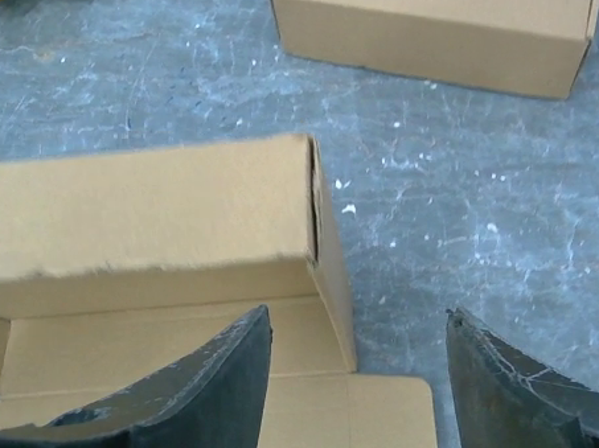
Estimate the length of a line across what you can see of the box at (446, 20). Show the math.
Real size ≈ 25.9 cm
Endpoints: (277, 20), (595, 20)
Apparent size = 595 - 277 = 318 px
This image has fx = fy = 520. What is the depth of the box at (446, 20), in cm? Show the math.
Distance = focal length × real size / apparent size = 520 × 25.9 / 318 = 42.4 cm
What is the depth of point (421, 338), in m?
0.363
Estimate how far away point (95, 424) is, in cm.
6.9
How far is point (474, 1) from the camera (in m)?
0.404
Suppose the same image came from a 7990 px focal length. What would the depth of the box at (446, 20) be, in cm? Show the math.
Distance = focal length × real size / apparent size = 7990 × 25.9 / 318 = 650.8 cm
